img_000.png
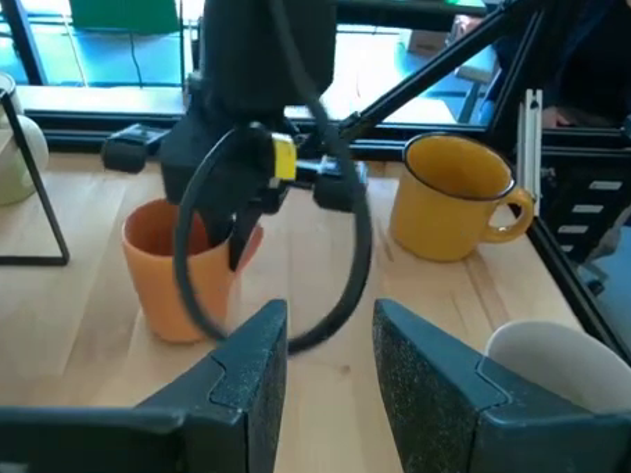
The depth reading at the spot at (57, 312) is 0.393 meters.
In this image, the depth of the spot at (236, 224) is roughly 0.322 meters.
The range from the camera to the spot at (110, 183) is 0.531 meters.
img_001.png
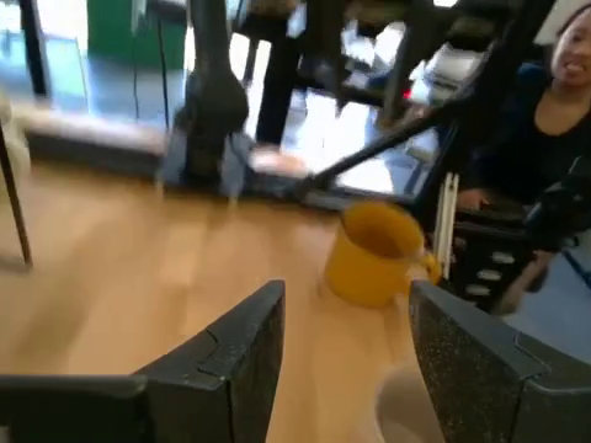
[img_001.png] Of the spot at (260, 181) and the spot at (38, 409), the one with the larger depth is the spot at (260, 181).
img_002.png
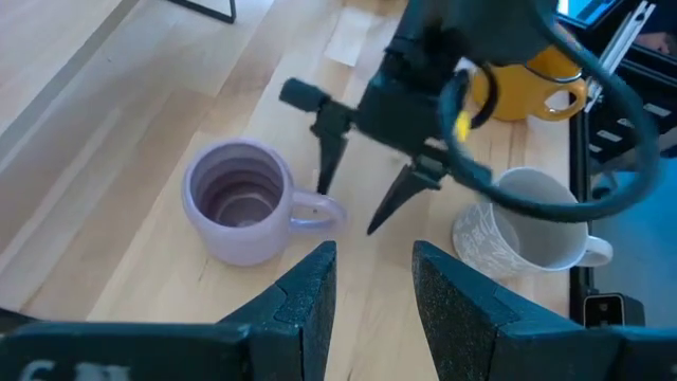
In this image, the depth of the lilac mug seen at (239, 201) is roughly 0.332 meters.
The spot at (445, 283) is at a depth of 0.078 meters.
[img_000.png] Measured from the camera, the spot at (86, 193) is 0.514 meters away.
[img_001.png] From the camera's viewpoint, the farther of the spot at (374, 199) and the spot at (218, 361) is the spot at (374, 199).
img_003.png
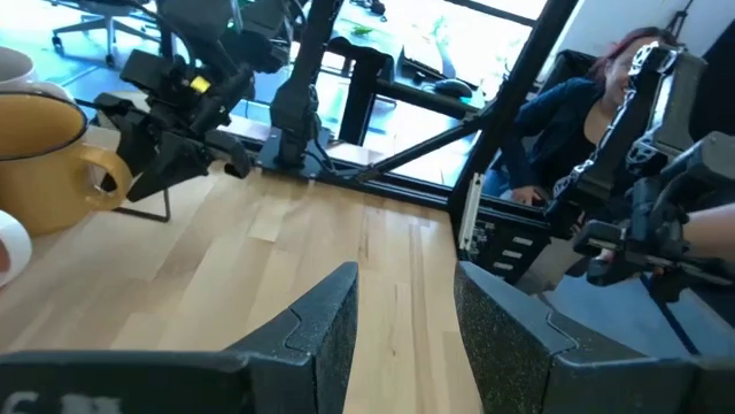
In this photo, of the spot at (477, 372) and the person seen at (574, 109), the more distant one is the person seen at (574, 109).
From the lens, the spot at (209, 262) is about 0.559 meters away.
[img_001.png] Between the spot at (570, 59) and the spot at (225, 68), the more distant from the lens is the spot at (570, 59).
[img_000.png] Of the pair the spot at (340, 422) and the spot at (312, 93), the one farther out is the spot at (340, 422).
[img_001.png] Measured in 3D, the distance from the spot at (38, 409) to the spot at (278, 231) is 0.555 meters.
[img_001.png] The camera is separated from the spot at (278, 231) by 0.591 meters.
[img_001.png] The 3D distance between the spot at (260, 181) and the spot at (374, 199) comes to 0.205 meters.
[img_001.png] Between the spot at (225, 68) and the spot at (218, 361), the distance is 0.517 meters.
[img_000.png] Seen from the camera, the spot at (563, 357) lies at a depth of 0.332 meters.
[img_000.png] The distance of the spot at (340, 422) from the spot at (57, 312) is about 0.269 meters.
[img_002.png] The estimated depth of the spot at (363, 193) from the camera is 0.399 meters.
